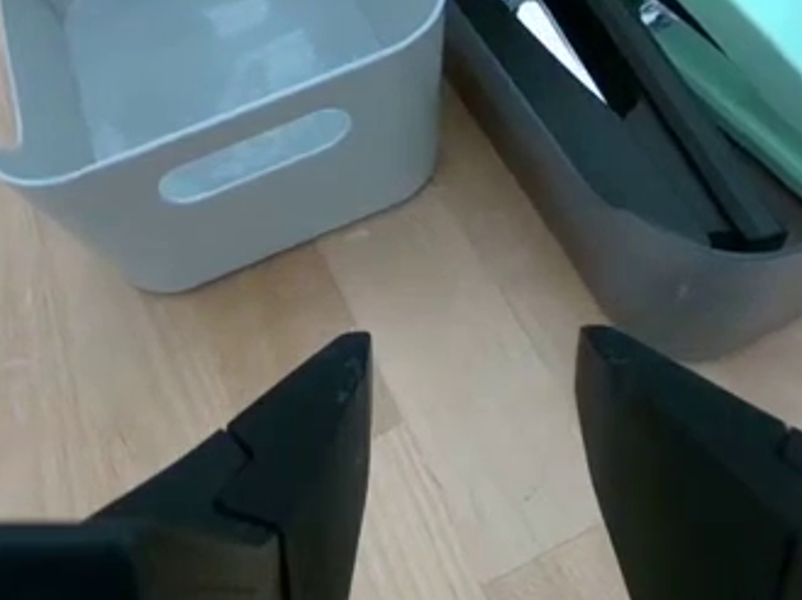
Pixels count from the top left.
In the left-right direction, the mint stapler at pixel [783, 50] is displaced from the claw by 10.6 centimetres right.
Measured along the approach axis, the fingertips are short of the mint stapler at pixel [783, 50] by 14.6 centimetres.
In image space, the end effector points at the mint stapler at pixel [783, 50] after moving up.
